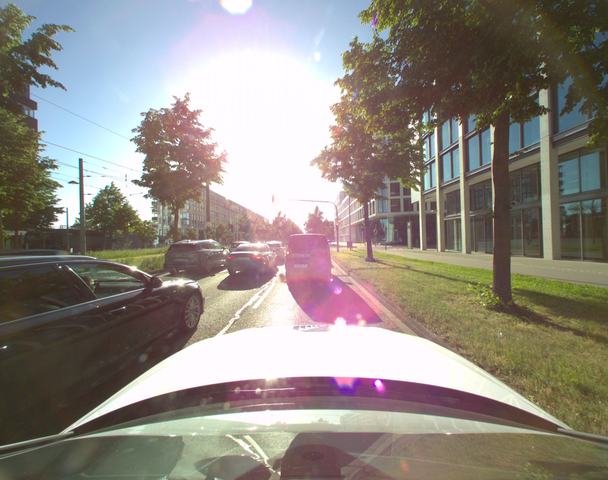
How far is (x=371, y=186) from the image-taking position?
12.7 meters

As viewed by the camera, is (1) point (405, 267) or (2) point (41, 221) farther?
(2) point (41, 221)

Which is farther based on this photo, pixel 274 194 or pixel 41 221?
pixel 41 221

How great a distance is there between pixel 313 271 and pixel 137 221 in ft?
79.9

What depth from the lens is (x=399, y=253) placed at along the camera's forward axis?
24.7m

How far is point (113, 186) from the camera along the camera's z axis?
116 feet

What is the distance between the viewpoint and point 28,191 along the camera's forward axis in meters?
15.3

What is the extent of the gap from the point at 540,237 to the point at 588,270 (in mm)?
8388

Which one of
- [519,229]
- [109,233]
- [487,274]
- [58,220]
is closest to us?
[487,274]

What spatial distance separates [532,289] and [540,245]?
14670mm

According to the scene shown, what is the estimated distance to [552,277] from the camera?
845 cm

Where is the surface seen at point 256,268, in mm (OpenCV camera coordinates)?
(-2181, 1234, 9614)

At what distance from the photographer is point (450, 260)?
16.2 m

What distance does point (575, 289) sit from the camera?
6.46m

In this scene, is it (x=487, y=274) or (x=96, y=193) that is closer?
(x=487, y=274)

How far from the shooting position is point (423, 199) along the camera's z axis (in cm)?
2936

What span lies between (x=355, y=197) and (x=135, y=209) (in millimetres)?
24366

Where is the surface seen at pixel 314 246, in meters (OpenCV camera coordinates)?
(0.21, 0.30, 8.35)

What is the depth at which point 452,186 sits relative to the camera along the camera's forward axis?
23.5 m

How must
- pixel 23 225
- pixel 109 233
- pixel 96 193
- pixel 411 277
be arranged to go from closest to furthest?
1. pixel 411 277
2. pixel 23 225
3. pixel 96 193
4. pixel 109 233

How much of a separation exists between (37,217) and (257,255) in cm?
3023

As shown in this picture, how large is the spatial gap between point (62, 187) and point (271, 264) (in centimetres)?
1781

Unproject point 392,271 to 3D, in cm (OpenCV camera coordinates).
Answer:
(359, 138, 972)
